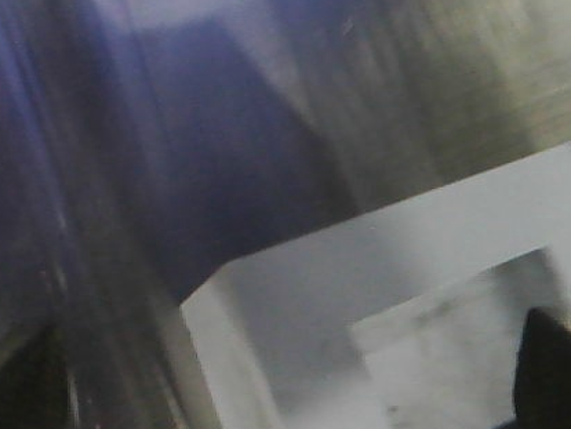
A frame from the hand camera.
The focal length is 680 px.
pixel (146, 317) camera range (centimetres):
21
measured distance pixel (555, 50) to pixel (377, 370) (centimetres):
19
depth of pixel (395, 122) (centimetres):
25
